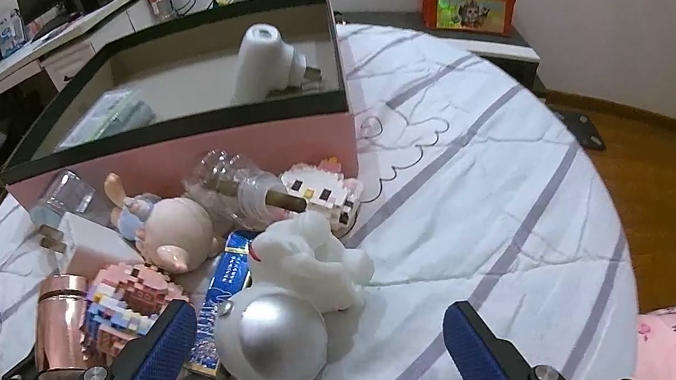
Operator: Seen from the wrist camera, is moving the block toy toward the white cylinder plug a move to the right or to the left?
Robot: right
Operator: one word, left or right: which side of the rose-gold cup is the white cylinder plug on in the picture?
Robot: right
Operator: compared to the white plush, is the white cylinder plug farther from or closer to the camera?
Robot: farther
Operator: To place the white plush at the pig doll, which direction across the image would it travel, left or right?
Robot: left
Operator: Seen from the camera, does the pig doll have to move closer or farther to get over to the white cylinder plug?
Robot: farther
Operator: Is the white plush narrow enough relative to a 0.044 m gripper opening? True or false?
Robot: true
